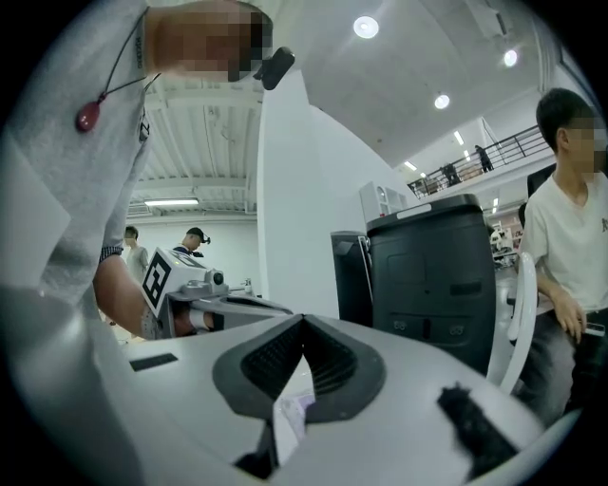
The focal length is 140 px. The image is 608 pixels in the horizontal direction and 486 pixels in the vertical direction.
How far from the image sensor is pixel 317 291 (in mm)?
463

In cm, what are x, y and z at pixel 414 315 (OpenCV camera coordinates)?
(44.0, 28.9, 45.9)

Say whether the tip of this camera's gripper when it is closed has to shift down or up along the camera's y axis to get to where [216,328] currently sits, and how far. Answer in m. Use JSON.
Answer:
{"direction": "down", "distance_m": 0.035}

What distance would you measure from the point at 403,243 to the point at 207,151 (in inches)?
102.41

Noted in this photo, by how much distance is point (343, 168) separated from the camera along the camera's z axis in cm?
191.0

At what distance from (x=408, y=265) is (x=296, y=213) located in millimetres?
482

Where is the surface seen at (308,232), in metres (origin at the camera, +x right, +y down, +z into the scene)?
(0.010, -0.040, 0.481)

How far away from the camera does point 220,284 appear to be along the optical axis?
0.188 metres

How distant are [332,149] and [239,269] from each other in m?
3.281

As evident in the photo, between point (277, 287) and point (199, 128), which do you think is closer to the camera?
point (277, 287)

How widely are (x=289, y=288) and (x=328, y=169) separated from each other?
1.802 metres

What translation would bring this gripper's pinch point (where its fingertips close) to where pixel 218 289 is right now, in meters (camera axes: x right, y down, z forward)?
(-0.116, 0.012, 0.072)

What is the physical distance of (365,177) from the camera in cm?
207.7

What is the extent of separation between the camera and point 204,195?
2.713m

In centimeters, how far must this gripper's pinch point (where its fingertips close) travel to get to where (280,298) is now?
33.1

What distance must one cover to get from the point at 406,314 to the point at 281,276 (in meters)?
0.531

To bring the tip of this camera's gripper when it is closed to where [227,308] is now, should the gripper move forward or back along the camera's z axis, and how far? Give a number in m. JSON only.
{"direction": "forward", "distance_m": 0.025}

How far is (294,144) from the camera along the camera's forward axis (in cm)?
52.4

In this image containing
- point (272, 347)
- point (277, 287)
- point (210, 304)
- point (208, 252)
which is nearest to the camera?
point (272, 347)

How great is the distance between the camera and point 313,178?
53.1cm

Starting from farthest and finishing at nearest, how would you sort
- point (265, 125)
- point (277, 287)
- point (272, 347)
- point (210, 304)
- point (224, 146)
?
point (224, 146), point (265, 125), point (277, 287), point (210, 304), point (272, 347)

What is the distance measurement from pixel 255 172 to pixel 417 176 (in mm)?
5915

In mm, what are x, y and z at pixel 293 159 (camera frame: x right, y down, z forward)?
(-48, -325, 507)

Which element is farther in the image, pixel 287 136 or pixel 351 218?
pixel 351 218

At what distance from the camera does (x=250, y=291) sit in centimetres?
174.5

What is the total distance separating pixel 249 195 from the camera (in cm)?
272.3

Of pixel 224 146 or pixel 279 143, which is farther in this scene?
pixel 224 146
